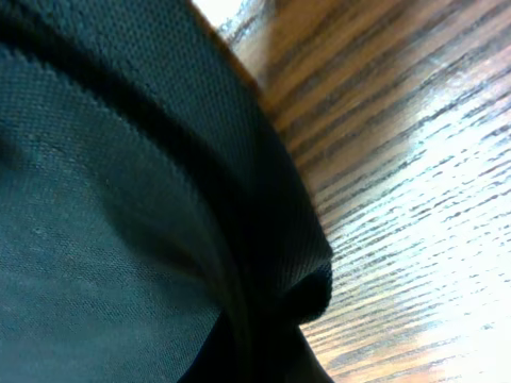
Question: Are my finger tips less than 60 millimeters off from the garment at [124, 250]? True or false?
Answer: True.

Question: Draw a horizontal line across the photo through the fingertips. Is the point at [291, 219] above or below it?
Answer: Above.

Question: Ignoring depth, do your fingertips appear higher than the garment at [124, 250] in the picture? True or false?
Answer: False.

